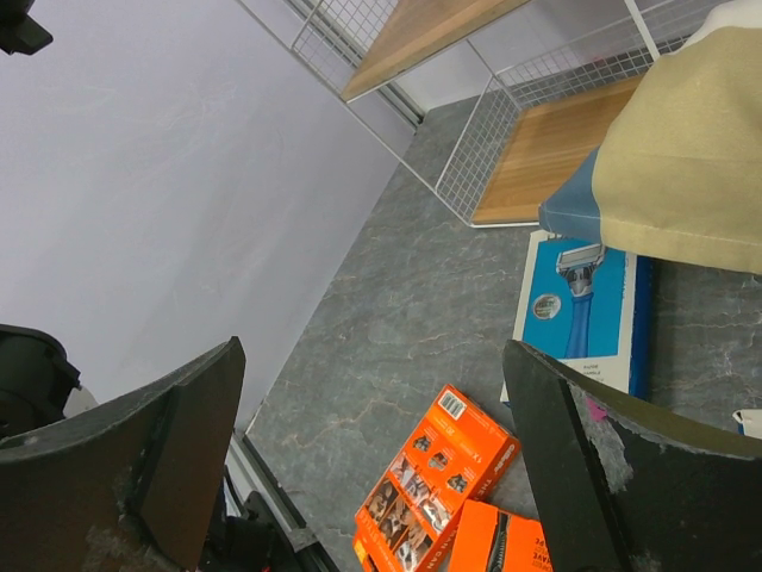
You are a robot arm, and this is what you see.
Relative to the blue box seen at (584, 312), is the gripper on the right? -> No.
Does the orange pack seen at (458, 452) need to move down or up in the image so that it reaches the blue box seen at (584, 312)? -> Up.
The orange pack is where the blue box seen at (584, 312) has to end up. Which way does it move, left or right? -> Left.
